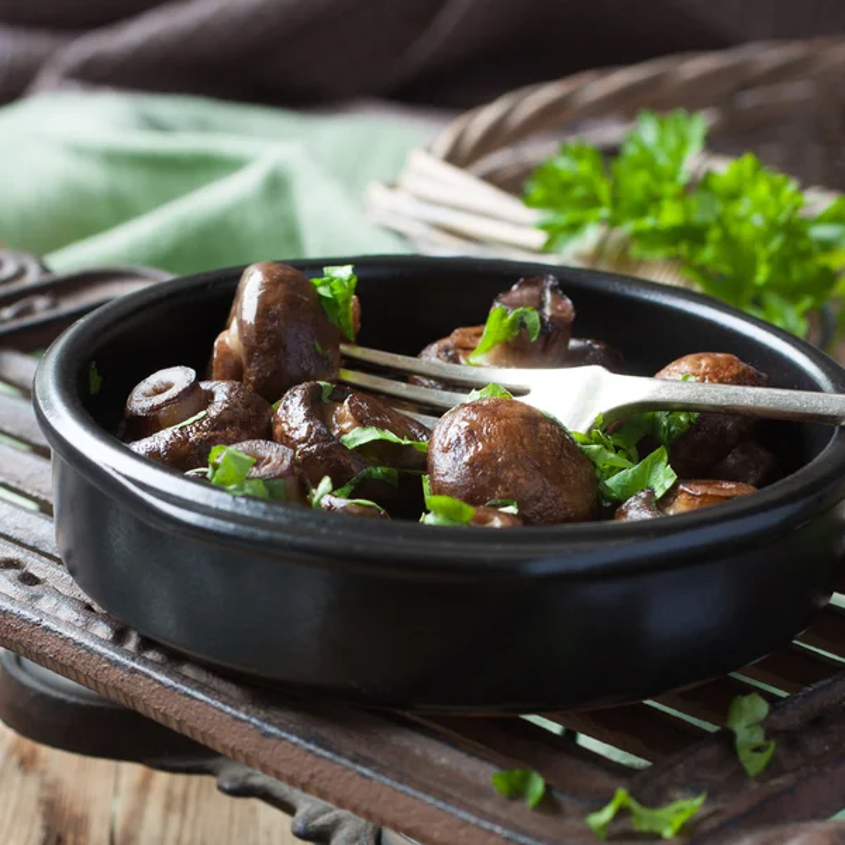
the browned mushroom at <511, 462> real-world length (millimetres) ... 32
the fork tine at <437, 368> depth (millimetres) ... 420
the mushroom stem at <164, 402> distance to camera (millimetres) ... 388
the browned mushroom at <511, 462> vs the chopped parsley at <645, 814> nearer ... chopped parsley
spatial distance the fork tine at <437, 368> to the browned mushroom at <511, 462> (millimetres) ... 67
